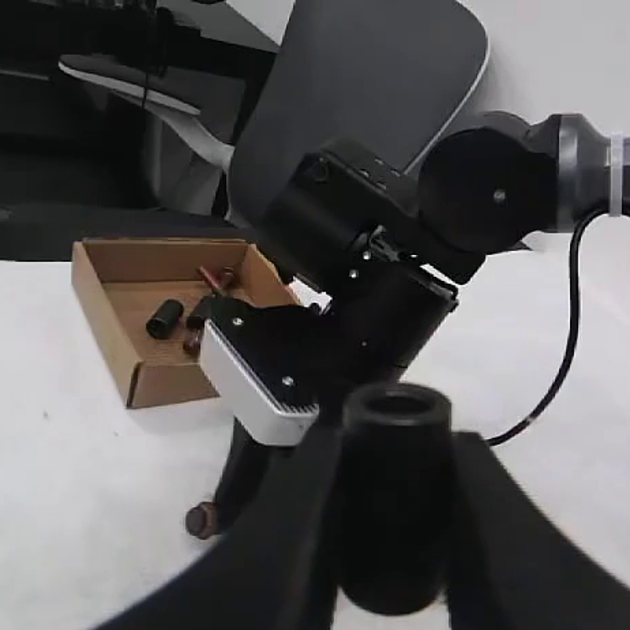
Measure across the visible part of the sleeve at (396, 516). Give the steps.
True span ≈ 3.6 cm
Opposite edges: (396, 383), (396, 615)
Span in pixels = 615 - 383 = 232 px
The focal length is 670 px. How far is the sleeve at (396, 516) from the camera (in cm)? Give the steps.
Depth = focal length * true span / span in pixels = 670 * 3.6 / 232 = 10.4 cm
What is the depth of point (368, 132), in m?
1.109
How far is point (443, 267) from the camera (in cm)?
33.9
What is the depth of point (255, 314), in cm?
32.0
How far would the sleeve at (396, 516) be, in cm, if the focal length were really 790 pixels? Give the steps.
Depth = focal length * true span / span in pixels = 790 * 3.6 / 232 = 12.3 cm
